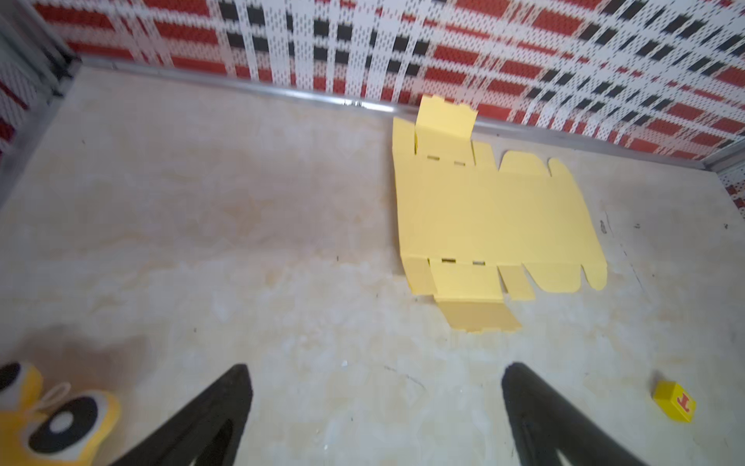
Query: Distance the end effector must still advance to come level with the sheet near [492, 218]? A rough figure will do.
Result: 28 centimetres.
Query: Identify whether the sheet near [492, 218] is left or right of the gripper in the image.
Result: Right.
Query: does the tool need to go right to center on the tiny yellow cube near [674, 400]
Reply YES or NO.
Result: YES.
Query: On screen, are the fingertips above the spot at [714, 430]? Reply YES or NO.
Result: YES.
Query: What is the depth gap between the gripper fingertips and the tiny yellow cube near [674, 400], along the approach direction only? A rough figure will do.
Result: 13 centimetres.
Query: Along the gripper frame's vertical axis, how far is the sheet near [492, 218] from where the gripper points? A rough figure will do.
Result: 7 centimetres down.
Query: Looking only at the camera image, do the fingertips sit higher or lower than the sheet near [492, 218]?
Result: Lower.
